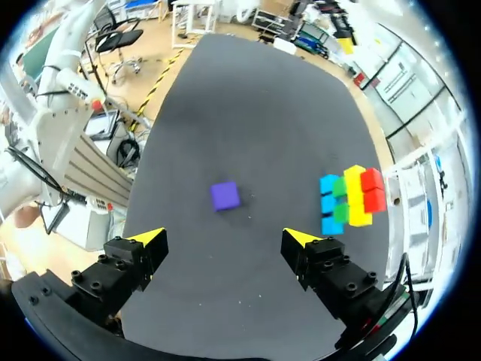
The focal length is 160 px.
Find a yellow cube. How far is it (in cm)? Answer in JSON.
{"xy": [359, 218], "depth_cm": 17.2}
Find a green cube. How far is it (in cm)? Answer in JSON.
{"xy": [341, 210], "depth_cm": 20.8}
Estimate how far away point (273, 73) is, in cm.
36.0
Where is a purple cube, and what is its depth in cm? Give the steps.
Pixel: (224, 193)
Endpoints: (222, 182), (227, 208)
Span in pixels = sqrt((227 - 222)^2 + (208 - 182)^2) = 26 px
True span: about 3.2 cm
Distance from the camera = focal length * true span / span in pixels = 160 * 3.2 / 26 = 19.7 cm
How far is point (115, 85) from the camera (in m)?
1.28
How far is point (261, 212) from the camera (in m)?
0.22
